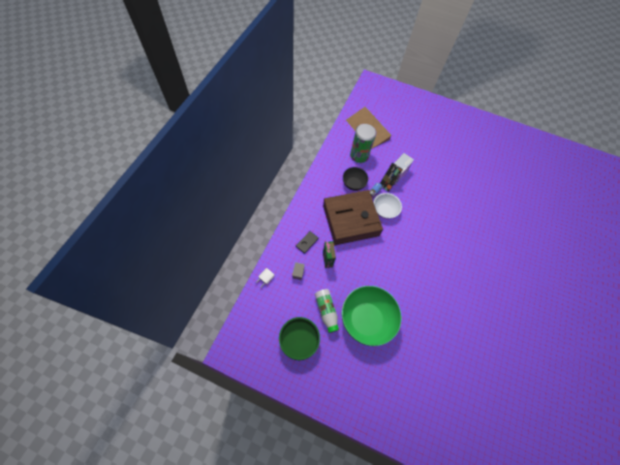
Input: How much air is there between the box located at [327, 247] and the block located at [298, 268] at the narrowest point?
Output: About 5.8 cm
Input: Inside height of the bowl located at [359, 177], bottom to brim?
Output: About 3.4 cm
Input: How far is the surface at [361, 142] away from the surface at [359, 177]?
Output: About 11.5 cm
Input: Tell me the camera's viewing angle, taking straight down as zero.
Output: About 26 degrees
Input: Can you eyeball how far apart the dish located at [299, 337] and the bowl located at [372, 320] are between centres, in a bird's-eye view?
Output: About 19.3 cm
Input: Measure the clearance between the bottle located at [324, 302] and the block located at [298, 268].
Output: About 5.7 cm
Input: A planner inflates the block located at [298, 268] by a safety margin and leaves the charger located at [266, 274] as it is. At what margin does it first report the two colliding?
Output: About 4.9 cm
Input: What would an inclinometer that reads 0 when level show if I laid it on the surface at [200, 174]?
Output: About 90 degrees
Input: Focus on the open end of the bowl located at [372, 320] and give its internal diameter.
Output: About 15.0 cm
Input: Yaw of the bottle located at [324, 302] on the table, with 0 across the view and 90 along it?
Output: About 74 degrees
